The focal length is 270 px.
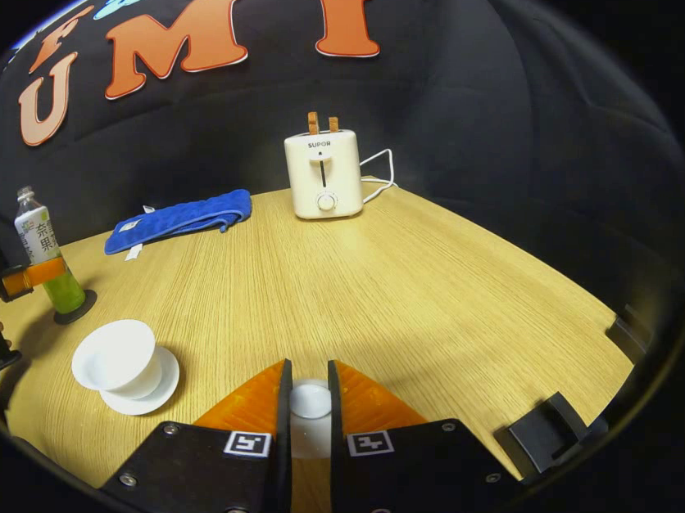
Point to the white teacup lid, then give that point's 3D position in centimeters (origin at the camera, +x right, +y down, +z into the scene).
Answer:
(311,402), at (-1.2, 7.8, 10.6)

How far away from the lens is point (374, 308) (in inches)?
9.78

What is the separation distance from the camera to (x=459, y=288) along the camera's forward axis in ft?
0.87

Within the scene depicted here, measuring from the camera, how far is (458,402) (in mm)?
143

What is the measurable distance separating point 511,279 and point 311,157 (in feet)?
1.19

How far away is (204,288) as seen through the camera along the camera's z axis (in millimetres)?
297

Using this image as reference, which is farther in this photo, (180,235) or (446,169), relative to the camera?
(446,169)

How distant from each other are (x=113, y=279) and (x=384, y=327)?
42.6 cm

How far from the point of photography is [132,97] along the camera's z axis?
0.37 metres

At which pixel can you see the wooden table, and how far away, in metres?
(402, 292), 0.269 metres

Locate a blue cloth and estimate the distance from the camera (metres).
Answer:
[181, 222], 0.467 metres

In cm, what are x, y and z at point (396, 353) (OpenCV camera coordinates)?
(4.6, 8.7, 19.5)

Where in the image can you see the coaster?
(79, 312)

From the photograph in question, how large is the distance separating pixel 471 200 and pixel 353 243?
0.53 metres

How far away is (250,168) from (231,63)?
0.34 metres

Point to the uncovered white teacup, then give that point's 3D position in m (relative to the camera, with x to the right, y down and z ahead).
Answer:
(115, 357), at (-0.156, 0.085, 0.121)

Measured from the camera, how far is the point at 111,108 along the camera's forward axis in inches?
14.11

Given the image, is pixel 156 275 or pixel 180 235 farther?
pixel 180 235

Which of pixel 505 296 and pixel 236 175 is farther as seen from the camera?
pixel 236 175

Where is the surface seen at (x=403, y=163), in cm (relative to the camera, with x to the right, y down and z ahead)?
(19.7, -32.3, 75.5)

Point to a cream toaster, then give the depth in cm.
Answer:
(324,173), 43.1 cm

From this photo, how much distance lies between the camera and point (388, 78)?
0.57 m

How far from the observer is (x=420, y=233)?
1.316ft
